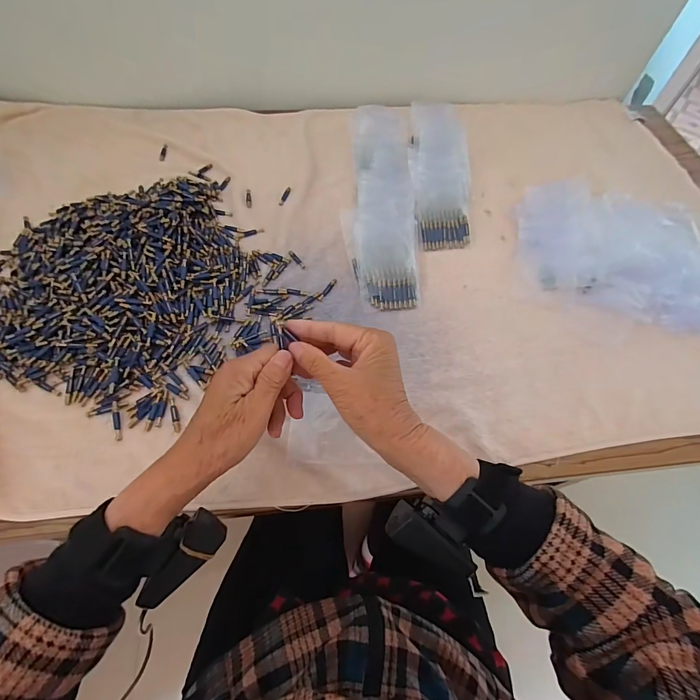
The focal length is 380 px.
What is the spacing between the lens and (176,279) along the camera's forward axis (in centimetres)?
47.1

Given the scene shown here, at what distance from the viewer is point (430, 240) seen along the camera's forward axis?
536 millimetres

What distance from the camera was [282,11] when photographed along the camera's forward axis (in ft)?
1.96

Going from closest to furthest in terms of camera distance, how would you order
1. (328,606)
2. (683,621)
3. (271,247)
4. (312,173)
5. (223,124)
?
(683,621)
(328,606)
(271,247)
(312,173)
(223,124)

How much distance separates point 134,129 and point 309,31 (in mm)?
339

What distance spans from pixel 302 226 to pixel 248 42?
0.33 metres

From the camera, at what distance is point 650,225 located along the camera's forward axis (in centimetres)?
54.0

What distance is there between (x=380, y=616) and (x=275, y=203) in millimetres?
541

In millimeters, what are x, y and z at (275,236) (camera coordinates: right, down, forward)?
(-106, -160, 534)

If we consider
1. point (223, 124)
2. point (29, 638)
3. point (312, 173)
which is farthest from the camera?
point (223, 124)

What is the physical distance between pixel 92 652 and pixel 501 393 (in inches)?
16.09

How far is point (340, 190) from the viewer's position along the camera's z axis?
1.905ft

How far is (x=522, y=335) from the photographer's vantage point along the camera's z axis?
469mm

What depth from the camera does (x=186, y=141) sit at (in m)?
0.64

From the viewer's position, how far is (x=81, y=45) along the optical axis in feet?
1.61

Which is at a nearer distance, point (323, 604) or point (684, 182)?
point (323, 604)

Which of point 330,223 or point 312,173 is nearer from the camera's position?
point 330,223

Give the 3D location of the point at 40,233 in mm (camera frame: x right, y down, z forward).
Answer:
(-412, -156, 503)

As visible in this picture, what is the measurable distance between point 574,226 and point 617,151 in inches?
7.98

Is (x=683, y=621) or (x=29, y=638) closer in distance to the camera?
(x=29, y=638)

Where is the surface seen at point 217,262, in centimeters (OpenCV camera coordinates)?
(-17.5, -11.6, 49.9)

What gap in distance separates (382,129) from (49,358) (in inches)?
22.44

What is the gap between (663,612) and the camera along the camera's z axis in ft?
0.80
